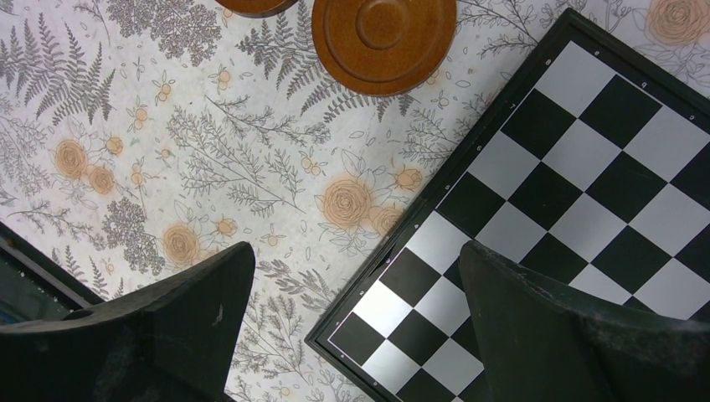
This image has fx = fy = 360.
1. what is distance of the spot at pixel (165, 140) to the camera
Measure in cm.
33.6 centimetres
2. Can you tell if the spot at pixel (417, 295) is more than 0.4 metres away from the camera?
no
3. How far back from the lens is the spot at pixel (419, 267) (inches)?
11.0 inches
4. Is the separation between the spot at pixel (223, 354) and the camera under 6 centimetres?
no
